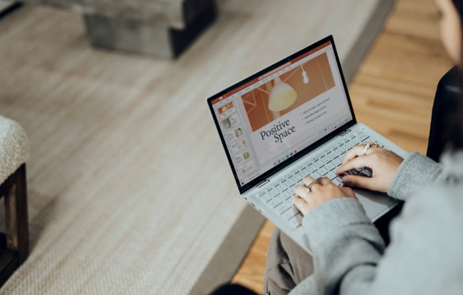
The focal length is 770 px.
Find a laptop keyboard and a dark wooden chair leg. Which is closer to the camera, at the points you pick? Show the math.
Laptop keyboard: at (312, 169), depth ~ 151.9 cm
Dark wooden chair leg: at (18, 215), depth ~ 187.0 cm
Compare the depths: 151.9 < 187.0
Closer: laptop keyboard
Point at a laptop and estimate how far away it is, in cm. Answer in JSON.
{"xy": [292, 133], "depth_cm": 153.2}
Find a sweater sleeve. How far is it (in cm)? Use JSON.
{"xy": [414, 176], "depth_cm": 138.3}
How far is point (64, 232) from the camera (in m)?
2.036
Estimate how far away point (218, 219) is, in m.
2.066
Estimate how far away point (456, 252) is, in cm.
107.0
